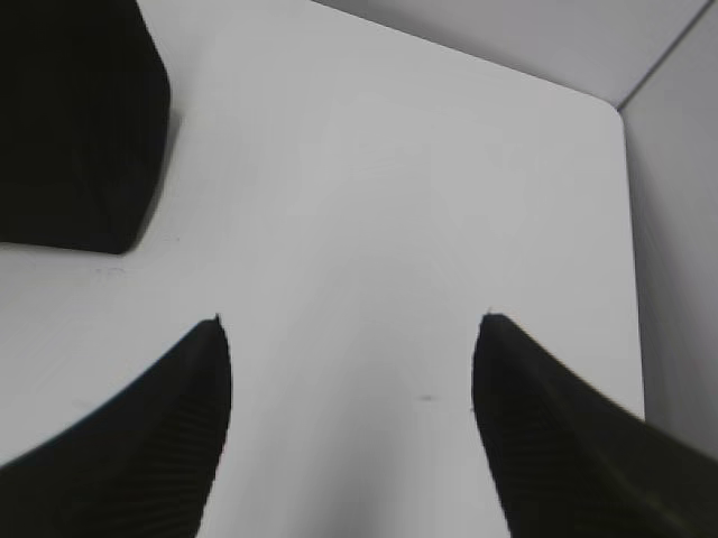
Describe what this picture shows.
A mostly bare white tabletop seen from a gripper camera, with two dark gripper fingers at the bottom corners and part of a black object at the upper left.
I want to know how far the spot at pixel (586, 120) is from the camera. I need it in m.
About 0.586 m.
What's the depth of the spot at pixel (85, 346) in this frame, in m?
About 0.381 m.
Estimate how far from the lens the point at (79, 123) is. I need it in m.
About 0.322 m.
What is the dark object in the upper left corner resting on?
The dark object appears to be resting on a plain white surface.
